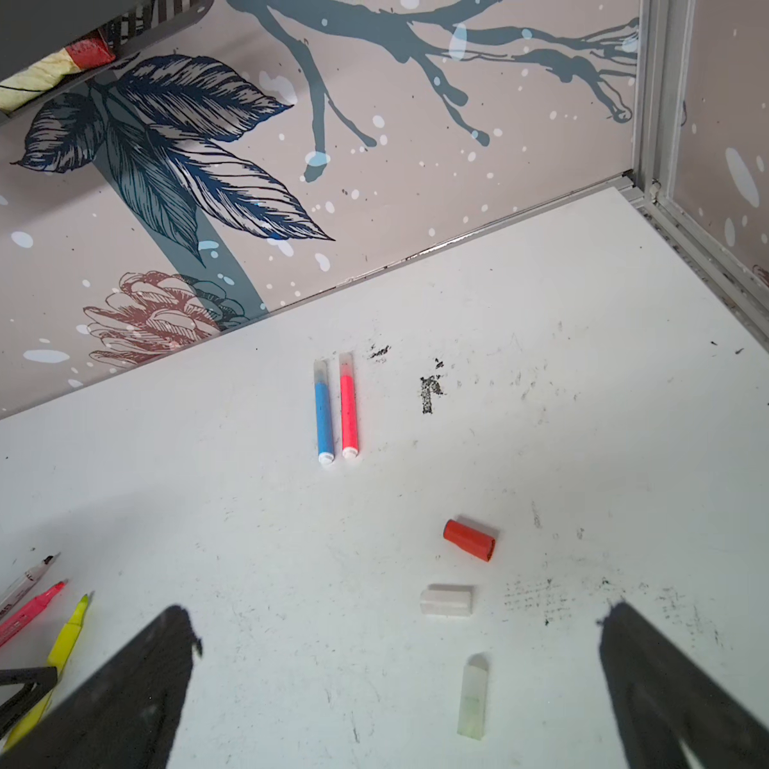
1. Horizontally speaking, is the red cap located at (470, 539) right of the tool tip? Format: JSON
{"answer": true}
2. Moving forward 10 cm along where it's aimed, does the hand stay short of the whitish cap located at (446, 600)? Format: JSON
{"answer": true}
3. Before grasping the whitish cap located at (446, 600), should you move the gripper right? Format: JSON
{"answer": true}
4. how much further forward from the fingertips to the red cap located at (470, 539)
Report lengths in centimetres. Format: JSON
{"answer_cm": 18.3}
